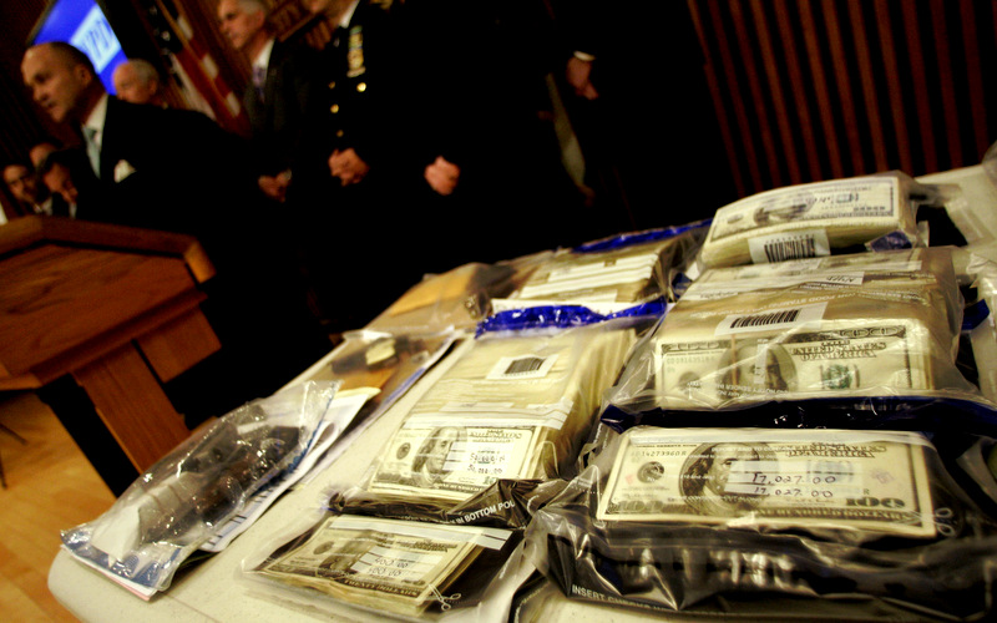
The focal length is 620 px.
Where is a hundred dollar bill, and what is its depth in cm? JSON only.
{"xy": [772, 480], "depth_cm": 32.3}
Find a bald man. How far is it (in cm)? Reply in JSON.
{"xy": [141, 150], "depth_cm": 147.8}
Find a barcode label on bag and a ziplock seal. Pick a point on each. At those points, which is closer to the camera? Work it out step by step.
Barcode label on bag: pixel (772, 319), depth ≈ 39.5 cm
Ziplock seal: pixel (562, 317), depth ≈ 57.8 cm
Compare the depths: 39.5 < 57.8
Closer to the camera: barcode label on bag
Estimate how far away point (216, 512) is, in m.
0.538
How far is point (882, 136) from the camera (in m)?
1.146
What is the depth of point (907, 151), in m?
1.136
